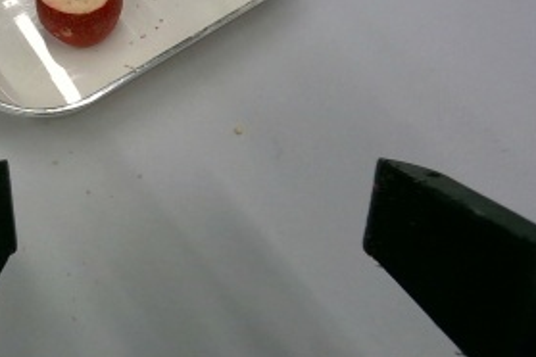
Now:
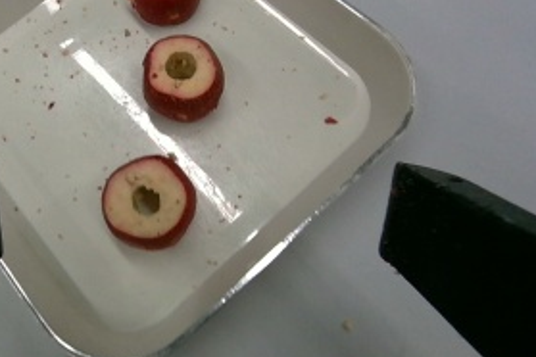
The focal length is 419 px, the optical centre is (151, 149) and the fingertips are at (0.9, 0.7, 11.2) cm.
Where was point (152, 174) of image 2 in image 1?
out of view
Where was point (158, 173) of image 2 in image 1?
out of view
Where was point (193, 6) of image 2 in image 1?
out of view
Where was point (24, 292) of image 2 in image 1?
out of view
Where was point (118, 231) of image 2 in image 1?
[48, 7]
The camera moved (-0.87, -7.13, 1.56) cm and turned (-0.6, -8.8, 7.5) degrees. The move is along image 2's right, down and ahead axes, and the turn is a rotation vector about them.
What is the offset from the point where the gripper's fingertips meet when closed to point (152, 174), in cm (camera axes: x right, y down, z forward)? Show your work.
In image 1: out of view, so can't triangulate
Depth by eye ≈ 13.2 cm
Right of the camera = (x − centre x) × depth / focal length = (152 − 151) × 13.2 / 419 = 0.0 cm
Down from the camera = (y − centre y) × depth / focal length = (174 − 149) × 13.2 / 419 = 0.8 cm
Offset = (right, down, depth) − fingertips = (0.0, 0.8, 13.2) − (0.9, 0.7, 11.2) = (-0.9, 0.1, 2.0) cm
Would closing now pinch that exact spot? no
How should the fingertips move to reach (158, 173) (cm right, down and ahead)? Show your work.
In image 1: out of view, so can't triangulate
Depth by eye ≈ 13.2 cm
Right of the camera = (x − centre x) × depth / focal length = (158 − 151) × 13.2 / 419 = 0.2 cm
Down from the camera = (y − centre y) × depth / focal length = (173 − 149) × 13.2 / 419 = 0.8 cm
Offset = (right, down, depth) − fingertips = (0.2, 0.8, 13.2) − (0.9, 0.7, 11.2) = (-0.7, 0.1, 2.0) cm
Would closing now pinch that exact spot? no
